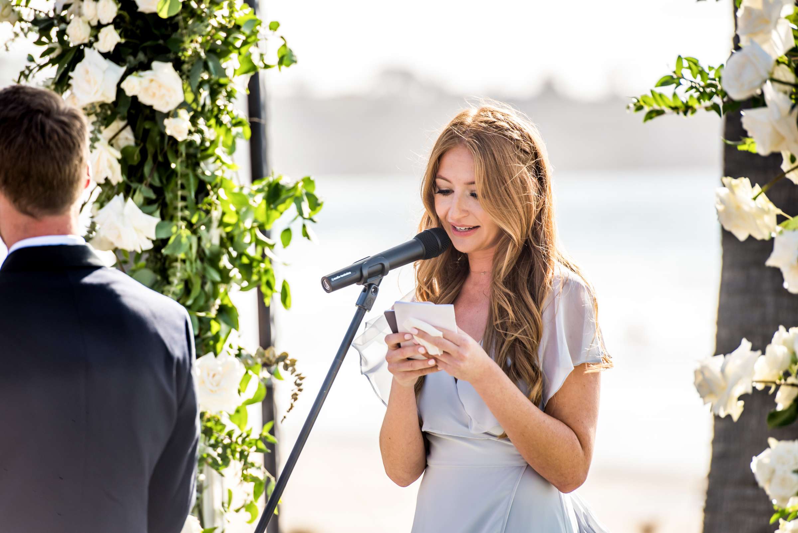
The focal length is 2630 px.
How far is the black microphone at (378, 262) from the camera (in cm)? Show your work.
Edge pixels: (325, 291), (448, 235)
Real size across the line of sight ~ 21.1 cm
Size in pixels = sqrt((448 - 325)**2 + (291 - 235)**2) = 135 px
Depth = focal length * real size / size in pixels = 2630 * 21.1 / 135 = 411.1 cm
